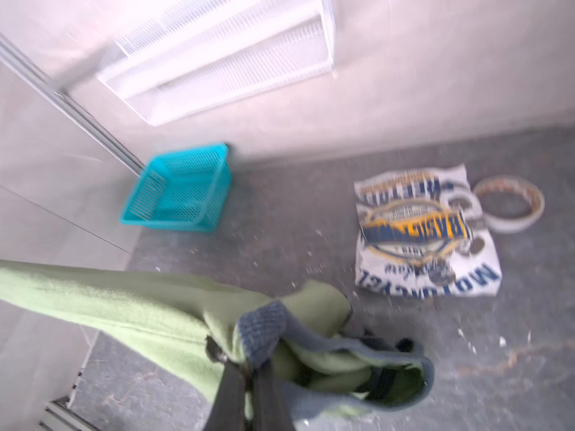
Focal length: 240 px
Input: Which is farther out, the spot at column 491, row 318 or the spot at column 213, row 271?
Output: the spot at column 213, row 271
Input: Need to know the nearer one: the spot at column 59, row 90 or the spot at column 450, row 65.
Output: the spot at column 450, row 65
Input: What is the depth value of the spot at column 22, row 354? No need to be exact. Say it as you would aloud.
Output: fifty-two centimetres
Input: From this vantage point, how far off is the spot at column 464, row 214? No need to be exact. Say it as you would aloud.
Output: forty-six centimetres
